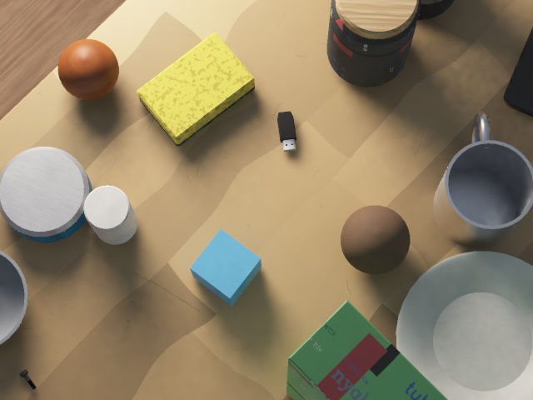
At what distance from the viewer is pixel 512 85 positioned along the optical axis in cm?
122.2

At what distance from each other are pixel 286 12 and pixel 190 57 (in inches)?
4.31

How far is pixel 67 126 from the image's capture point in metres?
1.226

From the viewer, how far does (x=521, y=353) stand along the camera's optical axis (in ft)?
3.831

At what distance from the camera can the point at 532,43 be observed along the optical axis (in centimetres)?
123.1

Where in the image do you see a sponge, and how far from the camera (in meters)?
[196,89], 1.204 meters

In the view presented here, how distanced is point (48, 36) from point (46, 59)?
1.47 inches

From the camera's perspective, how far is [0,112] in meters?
1.937

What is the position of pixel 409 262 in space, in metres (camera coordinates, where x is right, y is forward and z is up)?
(0.132, 1.192, -0.057)

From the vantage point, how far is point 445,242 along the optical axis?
119.6 cm

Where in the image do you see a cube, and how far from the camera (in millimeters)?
(226, 267), 1147 millimeters

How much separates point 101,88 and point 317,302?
0.920ft

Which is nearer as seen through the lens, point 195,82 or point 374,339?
point 374,339

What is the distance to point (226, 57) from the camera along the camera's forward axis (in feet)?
3.975

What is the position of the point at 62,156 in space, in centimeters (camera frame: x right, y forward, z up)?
(-18.6, 118.2, 4.0)

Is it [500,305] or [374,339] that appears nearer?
[374,339]

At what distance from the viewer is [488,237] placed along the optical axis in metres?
1.147

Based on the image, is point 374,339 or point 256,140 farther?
point 256,140

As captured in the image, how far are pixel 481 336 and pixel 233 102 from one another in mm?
317
